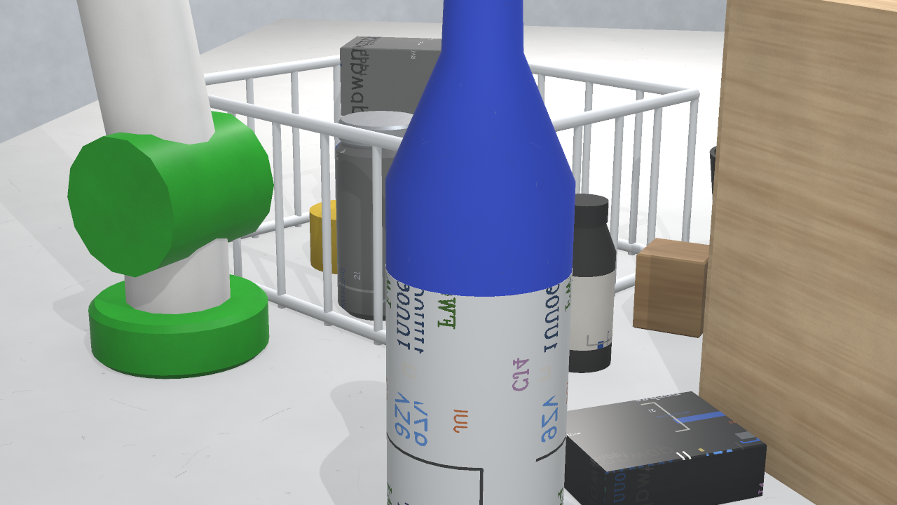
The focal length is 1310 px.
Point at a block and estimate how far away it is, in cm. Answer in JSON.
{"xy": [671, 287], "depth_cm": 86.9}
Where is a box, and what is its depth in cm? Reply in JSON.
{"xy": [661, 454], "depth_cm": 63.9}
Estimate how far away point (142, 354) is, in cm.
79.1
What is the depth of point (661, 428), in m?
0.668
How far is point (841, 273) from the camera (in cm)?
61.6
